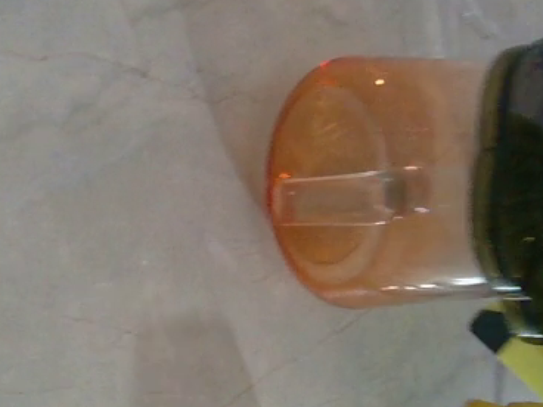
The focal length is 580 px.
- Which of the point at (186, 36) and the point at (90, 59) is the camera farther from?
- the point at (186, 36)
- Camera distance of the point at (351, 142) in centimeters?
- 20 cm
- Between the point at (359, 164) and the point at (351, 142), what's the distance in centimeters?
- 1 cm
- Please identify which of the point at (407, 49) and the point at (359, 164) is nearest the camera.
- the point at (359, 164)
